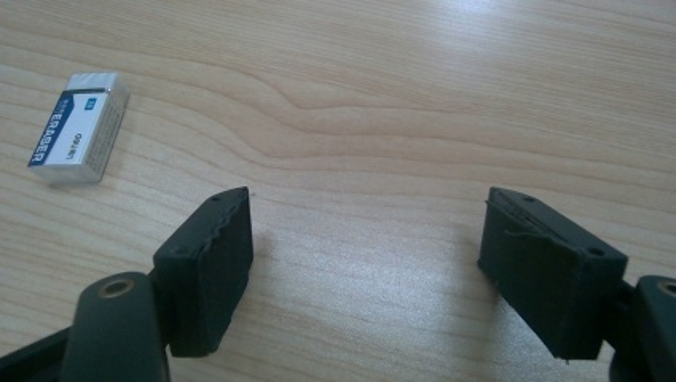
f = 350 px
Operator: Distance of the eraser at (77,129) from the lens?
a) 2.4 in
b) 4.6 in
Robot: b) 4.6 in
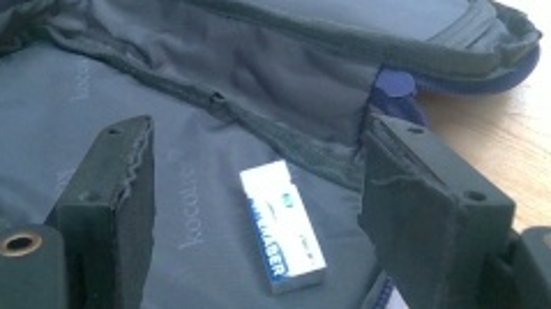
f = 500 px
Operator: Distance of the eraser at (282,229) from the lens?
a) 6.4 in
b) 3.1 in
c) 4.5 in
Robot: a) 6.4 in
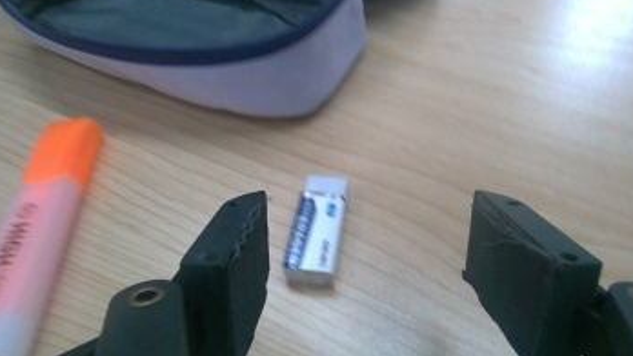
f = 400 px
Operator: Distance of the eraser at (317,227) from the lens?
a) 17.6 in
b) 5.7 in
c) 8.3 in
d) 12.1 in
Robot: b) 5.7 in
